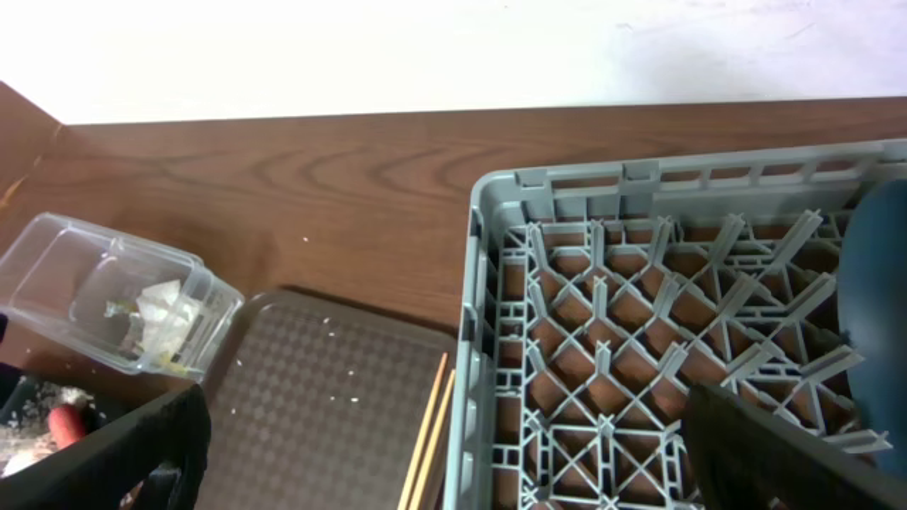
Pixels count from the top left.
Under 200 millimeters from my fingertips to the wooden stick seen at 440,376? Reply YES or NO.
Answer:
NO
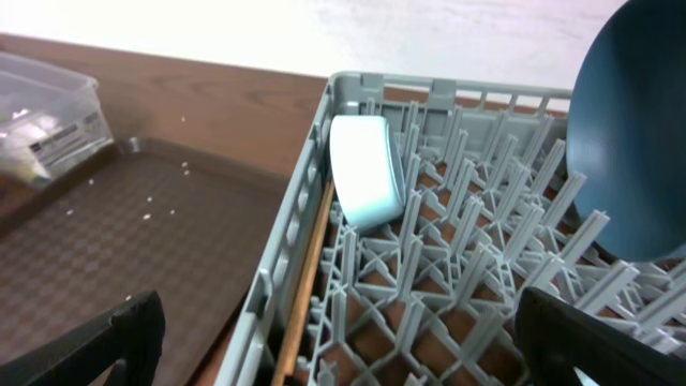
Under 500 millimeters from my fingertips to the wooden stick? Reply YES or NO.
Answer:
YES
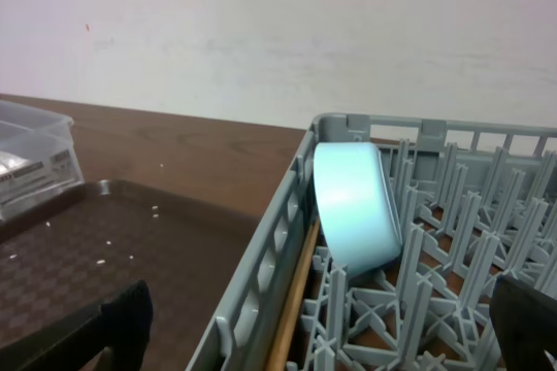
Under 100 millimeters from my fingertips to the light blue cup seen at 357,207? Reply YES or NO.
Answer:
NO
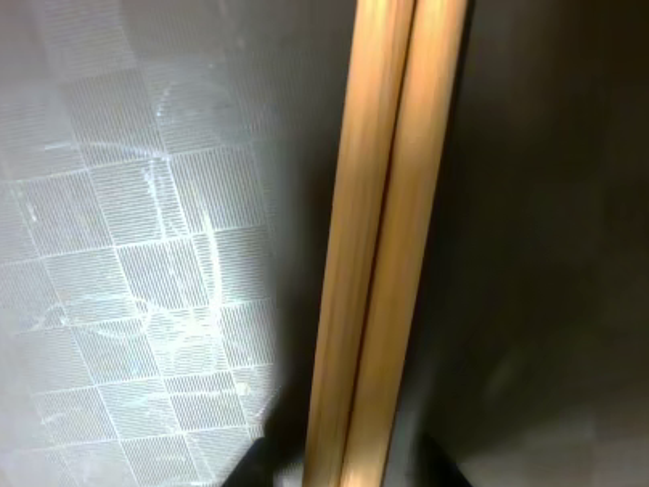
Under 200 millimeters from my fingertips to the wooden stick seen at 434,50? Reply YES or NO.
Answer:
YES
